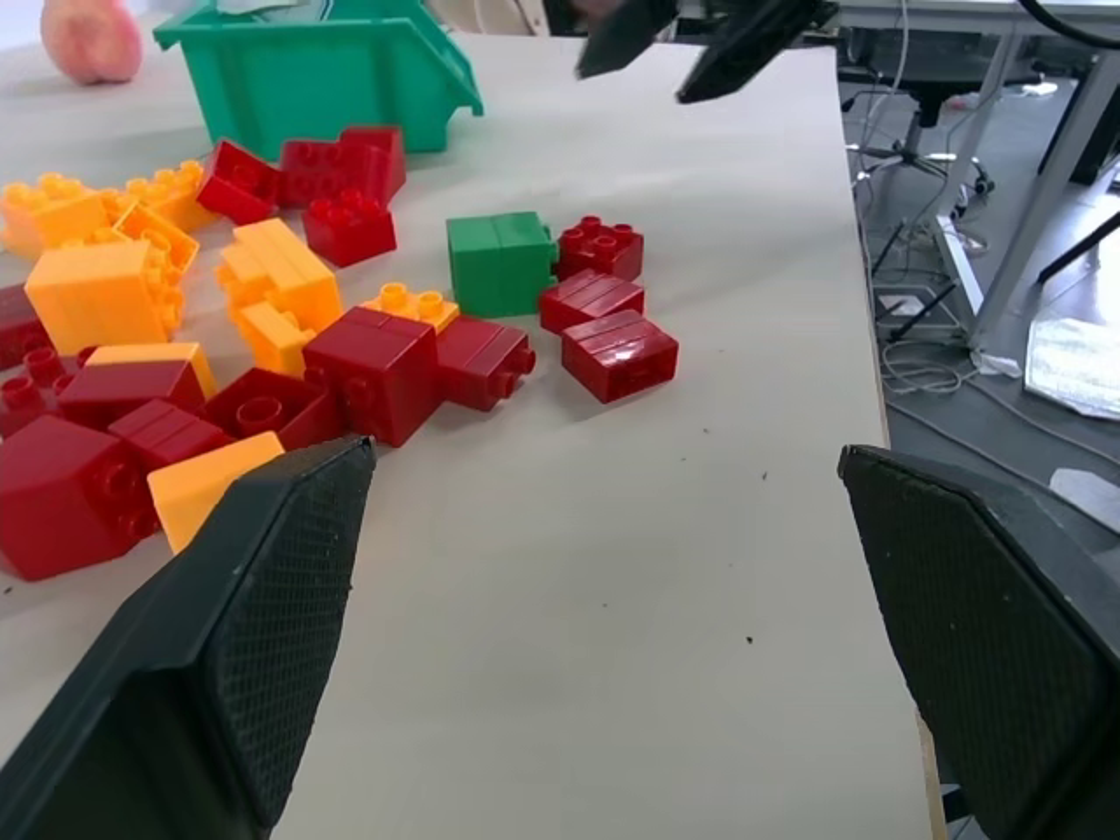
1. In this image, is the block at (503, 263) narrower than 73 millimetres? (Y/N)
Y
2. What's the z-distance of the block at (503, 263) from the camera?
0.269 metres
